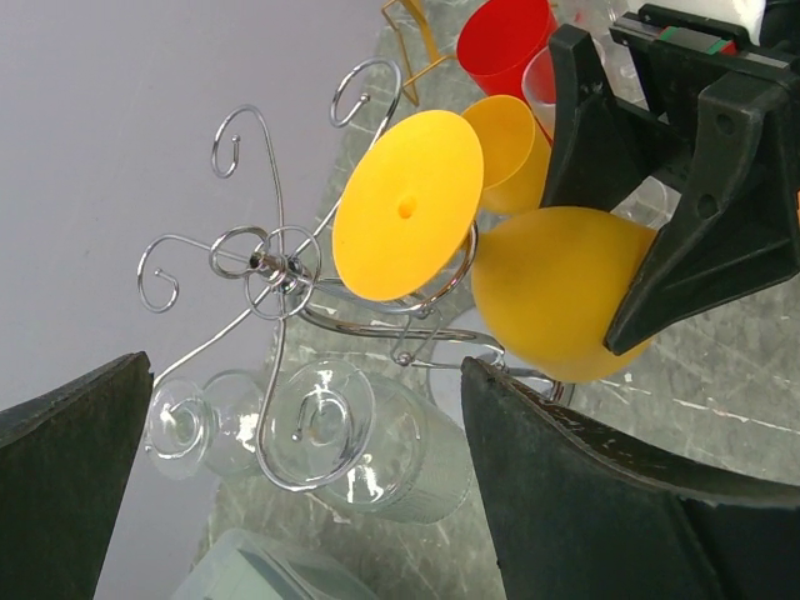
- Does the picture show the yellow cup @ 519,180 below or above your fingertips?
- The yellow cup @ 519,180 appears above the fingertips in the picture.
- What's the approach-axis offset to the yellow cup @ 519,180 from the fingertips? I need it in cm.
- Approx. 26.0 cm.
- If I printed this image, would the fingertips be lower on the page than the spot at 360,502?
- No.
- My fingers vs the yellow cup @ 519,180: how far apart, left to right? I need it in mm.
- Estimate: 155 mm right.
